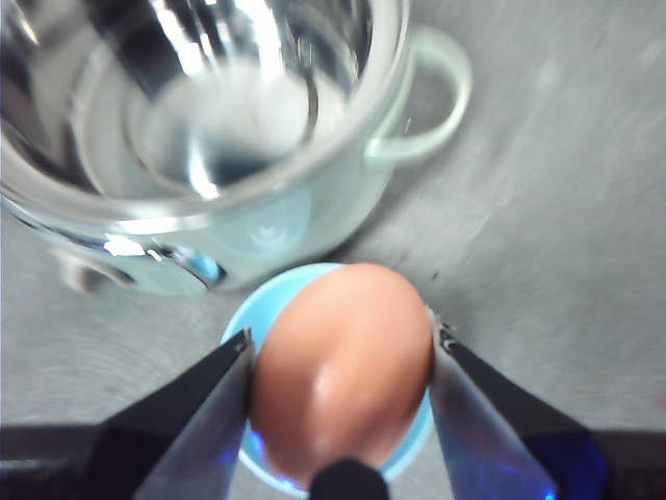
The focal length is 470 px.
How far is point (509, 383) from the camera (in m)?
0.100
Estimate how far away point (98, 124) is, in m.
0.291
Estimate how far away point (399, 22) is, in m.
0.225
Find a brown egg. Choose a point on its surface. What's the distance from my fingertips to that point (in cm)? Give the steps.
Where the fingertips would meet: at (340, 339), depth ≈ 13.4 cm
Brown egg: at (346, 358), depth ≈ 10.4 cm
Forward = object depth - fingertip depth = 10.4 - 13.4 = -3.0 cm
Right of the fingertips ≈ 0.1 cm
Down from the fingertips ≈ -0.1 cm
Distance = sqrt(forward^2 + right^2 + down^2) = sqrt((-3.0)^2 + 0.1^2 + (-0.1)^2) = 3.0 cm
